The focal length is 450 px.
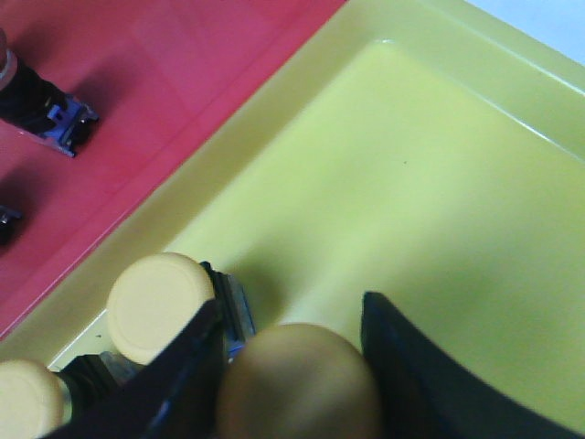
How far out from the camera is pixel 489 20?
0.709 ft

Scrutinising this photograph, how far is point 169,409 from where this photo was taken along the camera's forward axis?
0.069m

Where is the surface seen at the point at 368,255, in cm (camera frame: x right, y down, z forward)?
(3.6, 2.2, 21.8)

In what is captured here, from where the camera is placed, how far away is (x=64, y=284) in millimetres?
211

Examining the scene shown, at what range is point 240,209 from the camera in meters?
0.238

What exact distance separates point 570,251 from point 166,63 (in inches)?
9.60

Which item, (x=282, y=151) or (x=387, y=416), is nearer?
(x=387, y=416)

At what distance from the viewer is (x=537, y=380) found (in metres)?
0.189

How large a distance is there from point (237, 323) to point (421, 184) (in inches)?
4.45

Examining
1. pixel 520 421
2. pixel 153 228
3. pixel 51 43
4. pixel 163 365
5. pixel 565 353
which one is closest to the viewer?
pixel 520 421

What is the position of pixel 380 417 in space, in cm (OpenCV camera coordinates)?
(1.7, 4.2, 9.1)

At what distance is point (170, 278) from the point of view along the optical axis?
0.504 feet

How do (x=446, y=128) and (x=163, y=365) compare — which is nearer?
(x=163, y=365)

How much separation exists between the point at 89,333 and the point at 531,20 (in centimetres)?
28.7

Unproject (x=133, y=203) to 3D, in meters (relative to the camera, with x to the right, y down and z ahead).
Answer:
(-0.077, -0.003, 0.213)

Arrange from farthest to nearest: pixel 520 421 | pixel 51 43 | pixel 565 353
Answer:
pixel 51 43 > pixel 565 353 > pixel 520 421

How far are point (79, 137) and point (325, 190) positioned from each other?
0.484 ft

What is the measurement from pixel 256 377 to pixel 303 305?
0.405ft

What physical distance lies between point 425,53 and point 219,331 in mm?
202

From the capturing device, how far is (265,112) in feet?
0.770

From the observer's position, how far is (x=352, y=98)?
250mm

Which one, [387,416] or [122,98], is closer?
[387,416]

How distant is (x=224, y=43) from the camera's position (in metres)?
0.279
